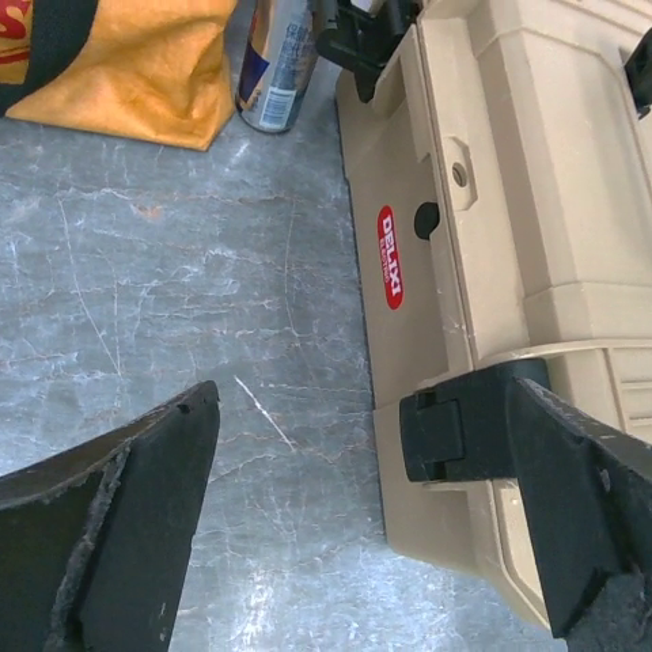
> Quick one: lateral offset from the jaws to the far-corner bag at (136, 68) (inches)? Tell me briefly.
Something like 6.1 inches to the left.
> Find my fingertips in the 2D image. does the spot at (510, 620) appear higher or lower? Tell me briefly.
In the 2D image, the spot at (510, 620) appears lower than the fingertips.
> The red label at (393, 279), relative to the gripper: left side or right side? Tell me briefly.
I'm going with right.
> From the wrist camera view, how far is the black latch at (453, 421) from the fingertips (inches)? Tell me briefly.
That's about 4.6 inches.
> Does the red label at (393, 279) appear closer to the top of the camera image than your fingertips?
Yes.
